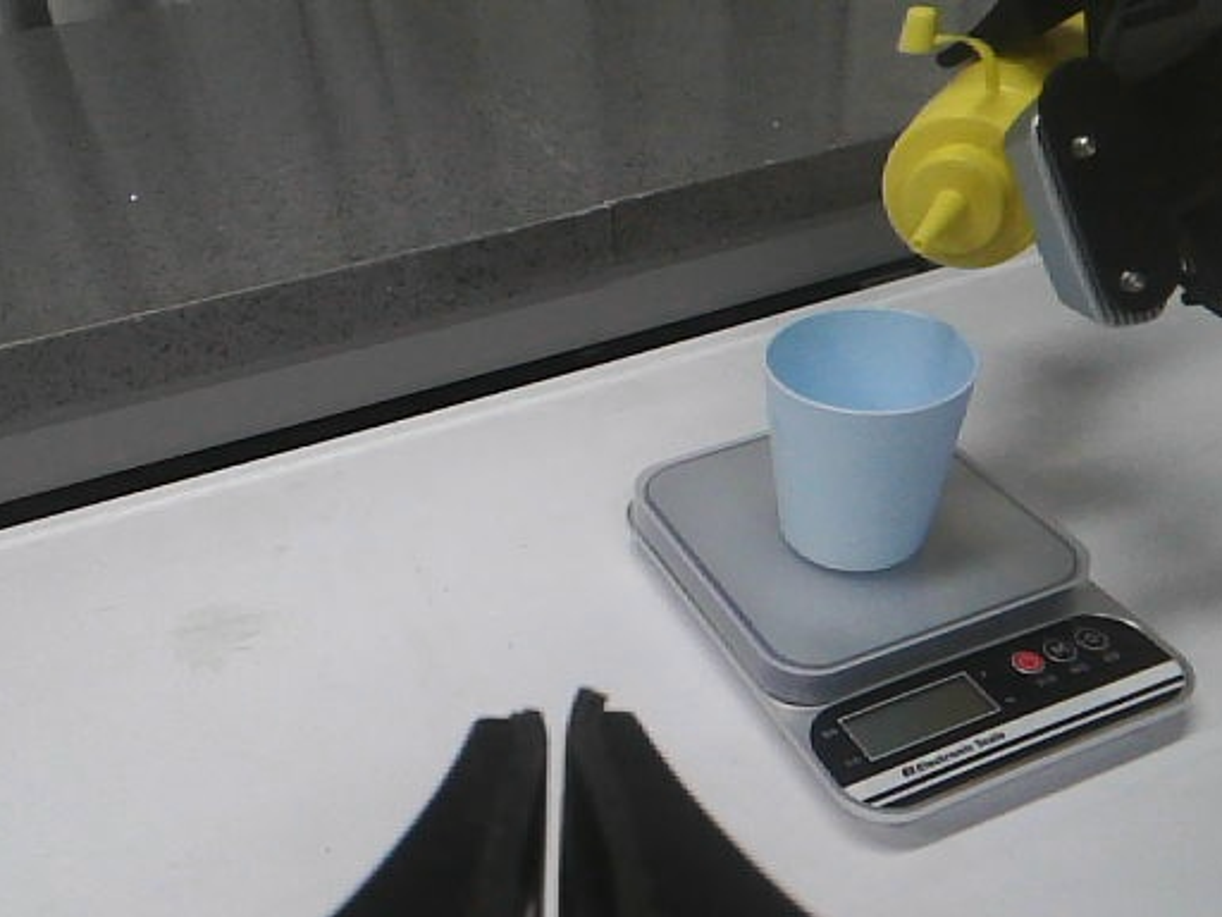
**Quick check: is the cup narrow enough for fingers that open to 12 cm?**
Yes

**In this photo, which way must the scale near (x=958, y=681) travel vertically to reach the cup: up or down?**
up

